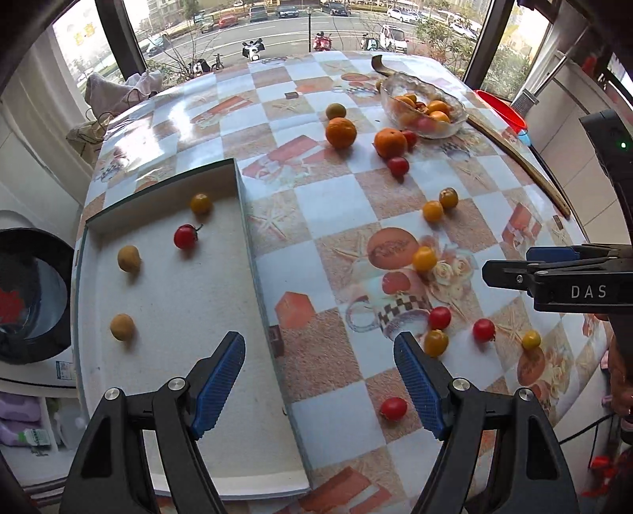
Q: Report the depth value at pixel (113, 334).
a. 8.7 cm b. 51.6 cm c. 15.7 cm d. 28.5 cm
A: c. 15.7 cm
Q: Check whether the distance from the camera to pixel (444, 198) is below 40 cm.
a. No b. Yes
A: b. Yes
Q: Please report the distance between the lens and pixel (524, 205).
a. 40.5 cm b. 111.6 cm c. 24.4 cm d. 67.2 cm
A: c. 24.4 cm
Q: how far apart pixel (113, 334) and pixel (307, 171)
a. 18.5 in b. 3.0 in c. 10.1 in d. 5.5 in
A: c. 10.1 in
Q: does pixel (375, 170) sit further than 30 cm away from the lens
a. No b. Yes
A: a. No
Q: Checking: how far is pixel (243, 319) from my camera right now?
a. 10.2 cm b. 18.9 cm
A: b. 18.9 cm
